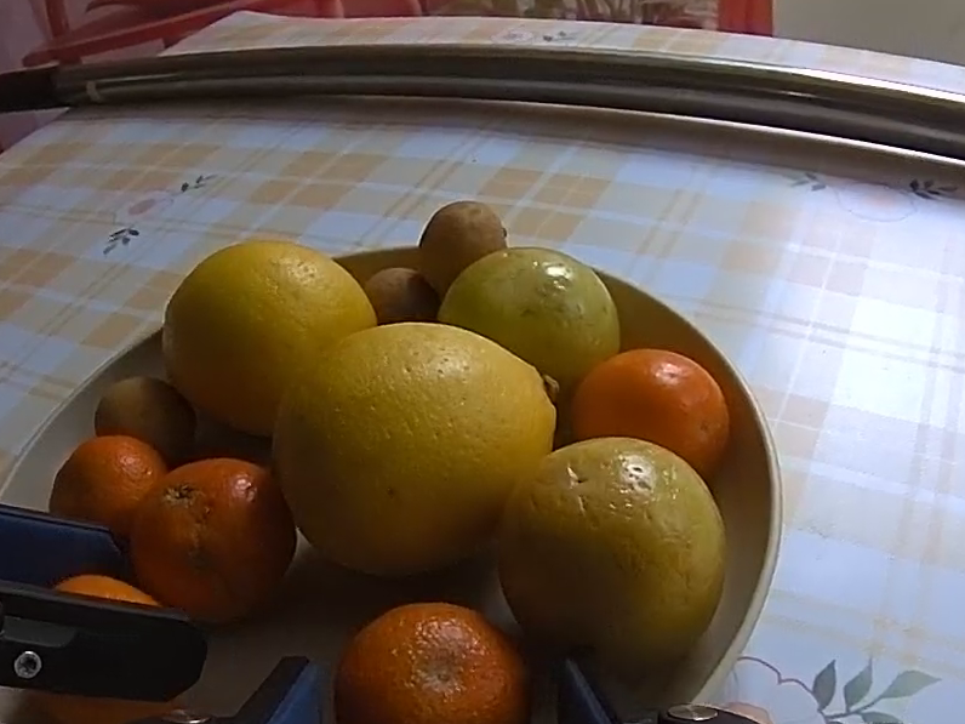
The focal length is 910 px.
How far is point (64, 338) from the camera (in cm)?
33.5
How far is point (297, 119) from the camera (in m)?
0.449
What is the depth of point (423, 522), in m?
0.182
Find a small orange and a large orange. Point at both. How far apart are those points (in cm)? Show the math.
Small orange: at (652, 395), depth ~ 19.8 cm
Large orange: at (215, 537), depth ~ 19.2 cm
Offset across the image ~ 10.1 cm
Depth offset = 19.8 - 19.2 = 0.6 cm
Straight-line distance = sqrt(offset across the image**2 + depth offset**2) = sqrt(10.1**2 + 0.6**2) = 10.1 cm
